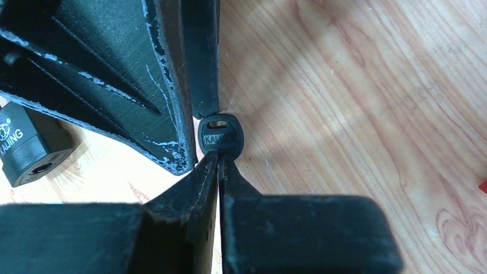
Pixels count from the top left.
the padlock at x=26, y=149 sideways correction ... left by 132 mm
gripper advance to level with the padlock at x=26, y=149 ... 18 mm
